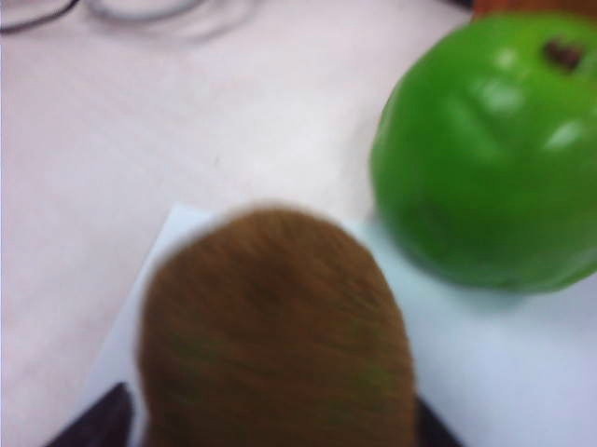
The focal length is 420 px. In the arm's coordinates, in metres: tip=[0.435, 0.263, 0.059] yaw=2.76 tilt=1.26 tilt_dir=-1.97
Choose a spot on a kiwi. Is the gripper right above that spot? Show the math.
Kiwi: at (275, 331)
Where the gripper would land: (264, 387)
Offset right in the image ≈ 0.001 m
Offset up in the image ≈ 0.006 m
Image right, in the arm's axes = (cos(yaw), sin(yaw)) = (cos(2.76), sin(2.76)) = (-0.928, 0.372)
Image up, in the arm's axes = (-sin(yaw), cos(yaw)) = (-0.372, -0.928)
Move = offset right × image right + offset up × image up = 0.001 × (-0.928, 0.372) + 0.006 × (-0.372, -0.928) = (-0.003, -0.005) m
New position = tip + move = (0.435, 0.263) + (-0.003, -0.005) = (0.432, 0.258) m
Distance to move = √((-0.003)² + (-0.005)²) = 0.006 m
Lined up (within 0.02 m)? 0.006 < 0.02, so yes
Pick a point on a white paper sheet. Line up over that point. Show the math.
White paper sheet: at (504, 372)
Where the gripper would land: (264, 387)
Offset right in the image ≈ 0.065 m
Offset up in the image ≈ 0.012 m
Image right, in the arm's axes = (cos(yaw), sin(yaw)) = (cos(2.76), sin(2.76)) = (-0.928, 0.372)
Image up, in the arm's axes = (-sin(yaw), cos(yaw)) = (-0.372, -0.928)
Move = offset right × image right + offset up × image up = 0.065 × (-0.928, 0.372) + 0.012 × (-0.372, -0.928) = (-0.065, 0.013) m
New position = tip + move = (0.435, 0.263) + (-0.065, 0.013) = (0.370, 0.276) m
Distance to move = √((-0.065)² + 0.013²) = 0.066 m
Lined up already (within 0.02 m)? 0.066 ≥ 0.02, so no
